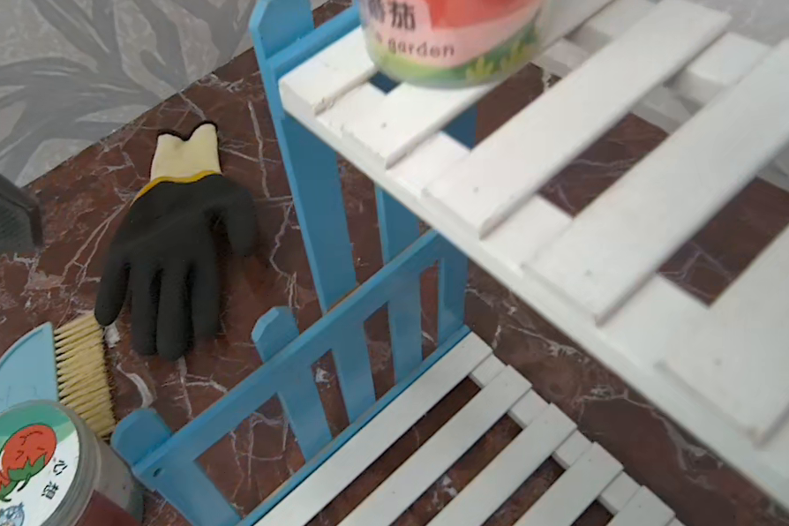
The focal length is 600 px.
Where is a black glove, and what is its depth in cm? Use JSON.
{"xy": [176, 256], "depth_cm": 48.8}
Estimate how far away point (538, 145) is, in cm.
15.0
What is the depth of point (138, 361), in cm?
46.5
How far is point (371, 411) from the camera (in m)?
0.387
